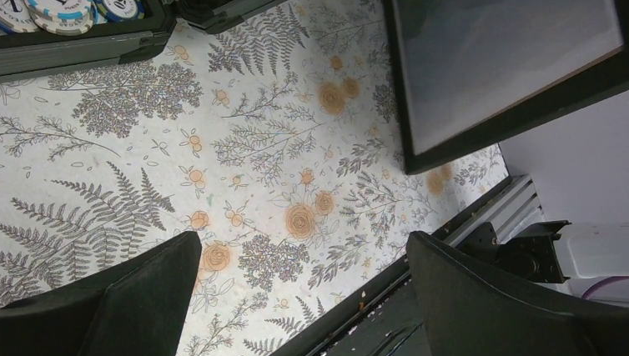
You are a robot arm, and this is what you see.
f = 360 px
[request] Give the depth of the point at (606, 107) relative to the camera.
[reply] About 63.1 centimetres
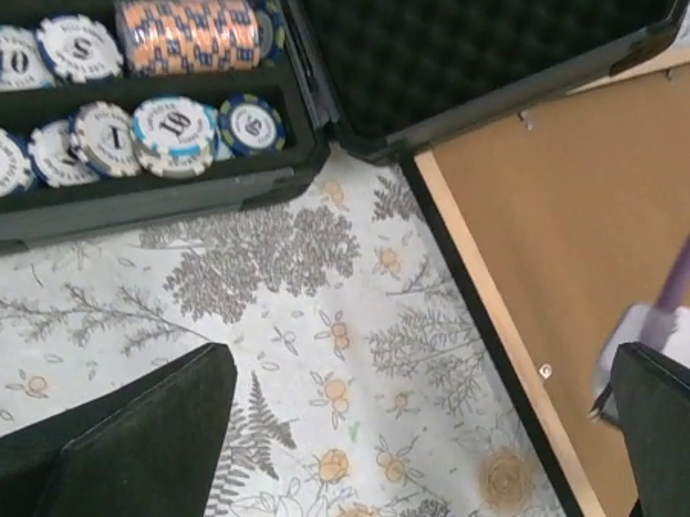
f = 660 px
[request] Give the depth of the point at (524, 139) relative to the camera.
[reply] About 50.1 centimetres
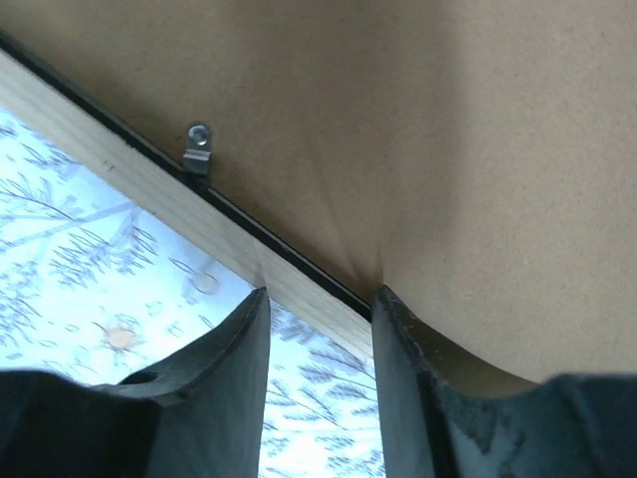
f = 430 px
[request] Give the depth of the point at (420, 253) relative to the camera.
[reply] About 15.6 centimetres
